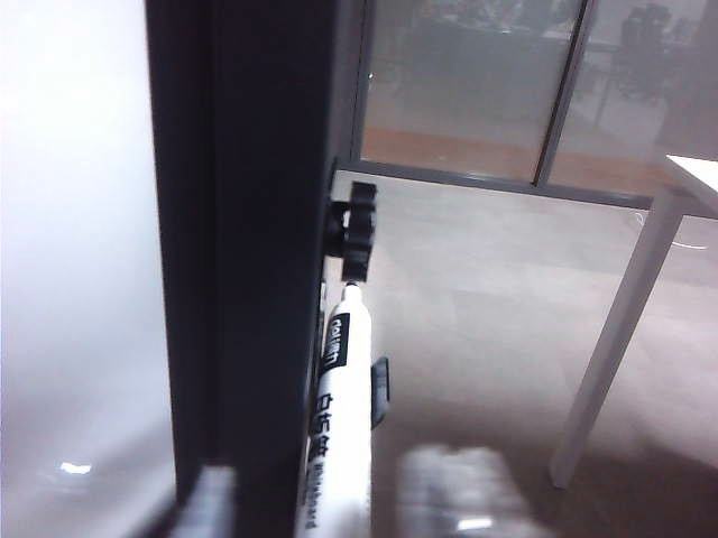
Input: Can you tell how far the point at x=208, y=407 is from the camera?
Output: Its depth is about 123 millimeters.
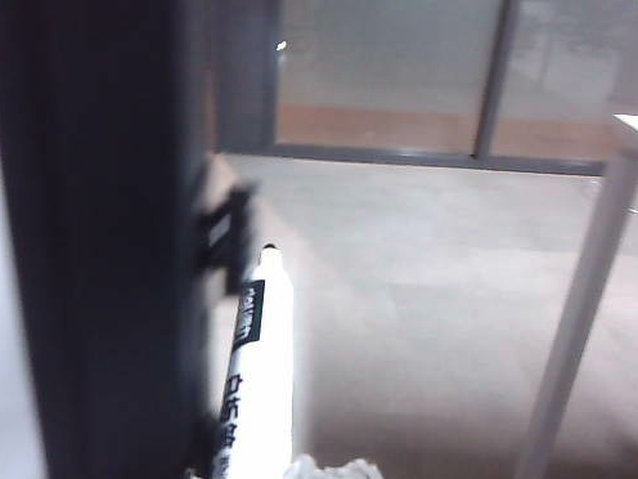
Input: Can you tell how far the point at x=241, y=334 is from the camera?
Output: Its depth is about 117 millimeters.
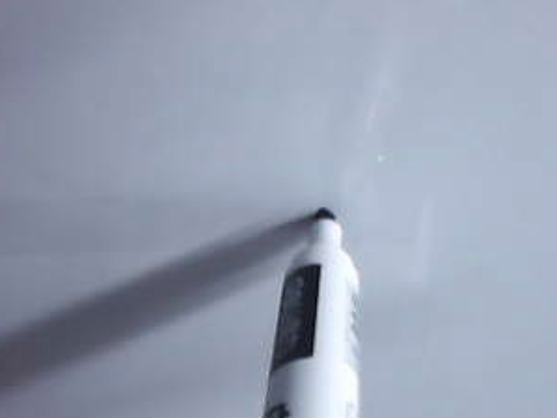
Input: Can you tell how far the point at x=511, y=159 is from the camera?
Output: Its depth is about 169 millimeters.
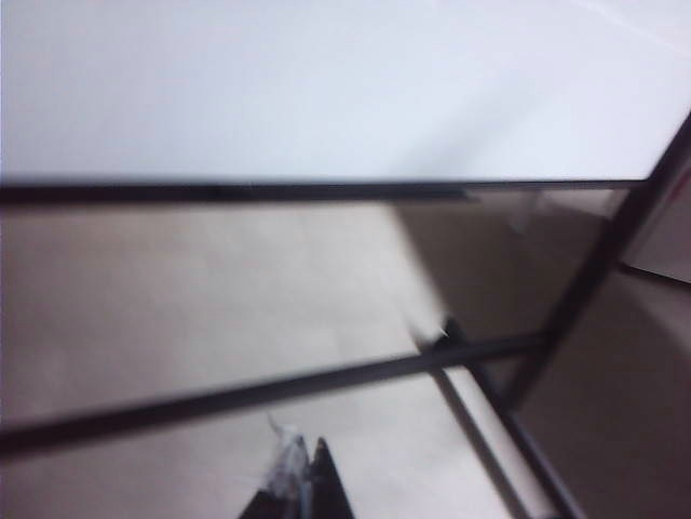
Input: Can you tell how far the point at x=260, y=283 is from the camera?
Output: Its depth is about 1332 millimeters.
